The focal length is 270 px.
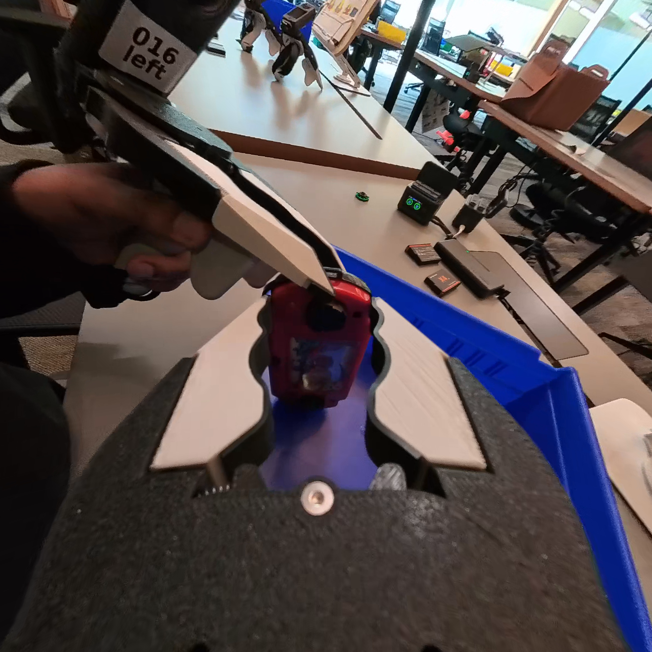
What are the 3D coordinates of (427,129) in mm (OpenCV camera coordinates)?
(1124, -2181, 3043)

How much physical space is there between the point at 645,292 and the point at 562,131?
7.866ft

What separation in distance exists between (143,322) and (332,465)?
22.7 cm

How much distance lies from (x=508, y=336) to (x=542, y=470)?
0.752 ft

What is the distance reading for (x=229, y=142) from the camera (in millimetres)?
536

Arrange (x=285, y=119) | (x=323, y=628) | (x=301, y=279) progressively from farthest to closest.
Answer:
(x=285, y=119)
(x=301, y=279)
(x=323, y=628)

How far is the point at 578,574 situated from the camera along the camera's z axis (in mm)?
46

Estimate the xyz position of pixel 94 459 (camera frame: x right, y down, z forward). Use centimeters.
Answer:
(-5.3, 3.1, 6.3)

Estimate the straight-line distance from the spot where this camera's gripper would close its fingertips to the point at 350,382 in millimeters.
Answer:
73

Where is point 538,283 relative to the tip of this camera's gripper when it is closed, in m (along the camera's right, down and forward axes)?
(0.432, -0.072, 0.405)

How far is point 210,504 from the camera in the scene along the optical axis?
0.051m

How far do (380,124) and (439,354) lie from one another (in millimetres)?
1014

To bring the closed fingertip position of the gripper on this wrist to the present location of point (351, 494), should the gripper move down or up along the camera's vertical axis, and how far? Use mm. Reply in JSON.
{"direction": "down", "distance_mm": 47}

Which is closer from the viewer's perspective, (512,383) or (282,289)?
(282,289)

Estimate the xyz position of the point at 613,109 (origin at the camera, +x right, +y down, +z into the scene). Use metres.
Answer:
(2.797, -2.103, 2.661)

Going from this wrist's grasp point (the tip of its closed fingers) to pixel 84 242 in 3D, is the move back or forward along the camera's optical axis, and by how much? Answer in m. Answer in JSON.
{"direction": "forward", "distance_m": 0.019}

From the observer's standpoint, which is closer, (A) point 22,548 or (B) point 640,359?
(A) point 22,548

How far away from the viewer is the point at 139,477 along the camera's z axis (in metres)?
0.059

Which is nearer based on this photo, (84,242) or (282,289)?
(282,289)

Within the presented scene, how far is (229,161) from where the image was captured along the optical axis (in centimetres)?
16.9

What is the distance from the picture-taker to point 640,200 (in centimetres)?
116.8

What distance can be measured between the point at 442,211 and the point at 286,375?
2.046 feet

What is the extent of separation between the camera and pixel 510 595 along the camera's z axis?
0.135 ft

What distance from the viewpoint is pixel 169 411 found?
0.074 metres

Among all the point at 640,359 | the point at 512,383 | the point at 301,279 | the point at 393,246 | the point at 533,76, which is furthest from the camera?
the point at 640,359

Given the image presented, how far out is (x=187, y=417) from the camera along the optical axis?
0.072 metres

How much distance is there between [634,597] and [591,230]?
2.072 m
